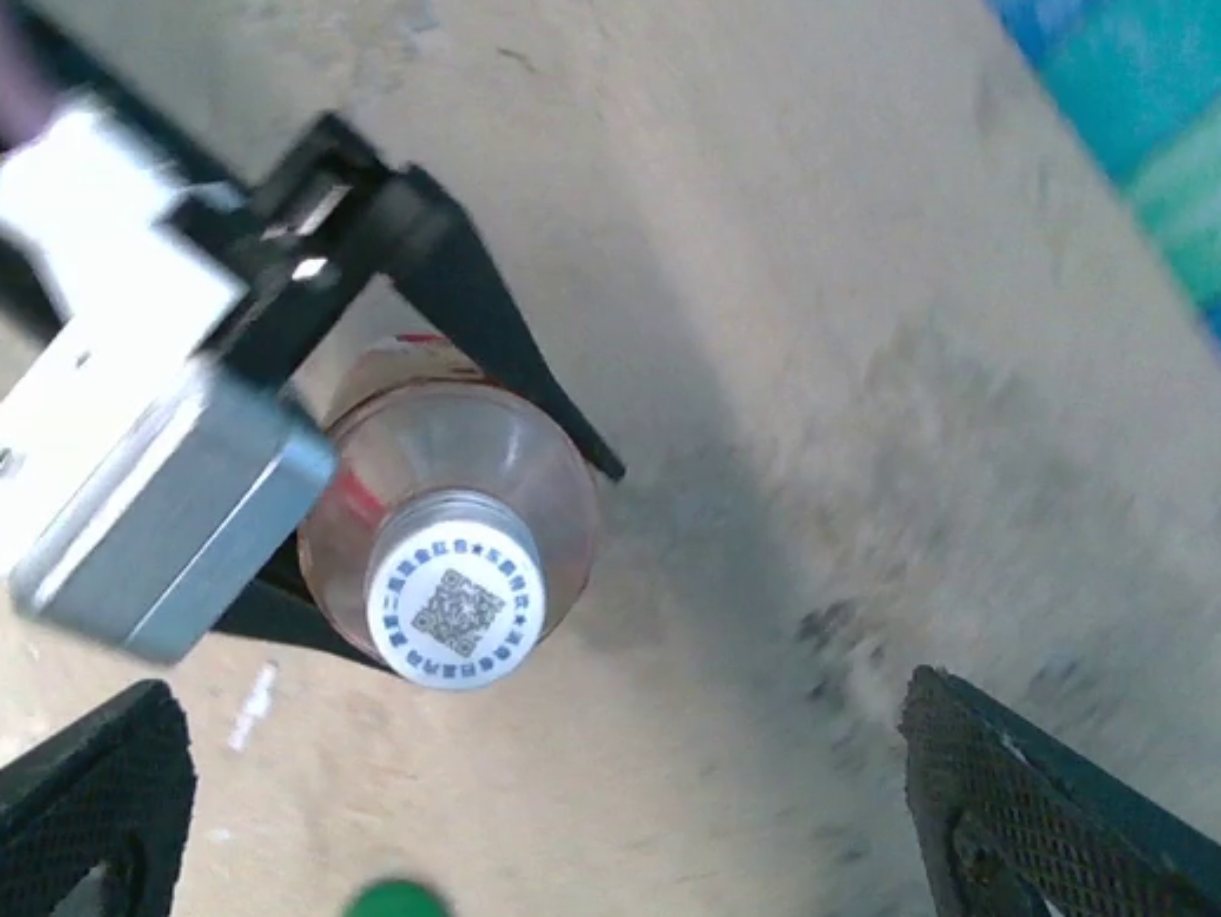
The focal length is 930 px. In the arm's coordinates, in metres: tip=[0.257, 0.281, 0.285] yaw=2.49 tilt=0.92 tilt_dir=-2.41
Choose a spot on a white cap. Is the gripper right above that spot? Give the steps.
White cap: pixel (460, 604)
Going straight down, the gripper lands at: (371, 791)
Error right in the picture ≈ -0.002 m
Error up in the picture ≈ 0.022 m
Picture right, in the arm's axes = (cos(yaw), sin(yaw)) = (cos(2.49), sin(2.49)) = (-0.795, 0.606)
Picture up, in the arm's axes = (-sin(yaw), cos(yaw)) = (-0.606, -0.795)
Move = error right × picture right + error up × picture up = -0.002 × (-0.795, 0.606) + 0.022 × (-0.606, -0.795) = (-0.012, -0.019) m
New position = tip + move = (0.257, 0.281) + (-0.012, -0.019) = (0.245, 0.262) m
Length of the move = √((-0.012)² + (-0.019)²) = 0.022 m
Lined up (within 0.02 m)? 0.022 ≥ 0.02, so no
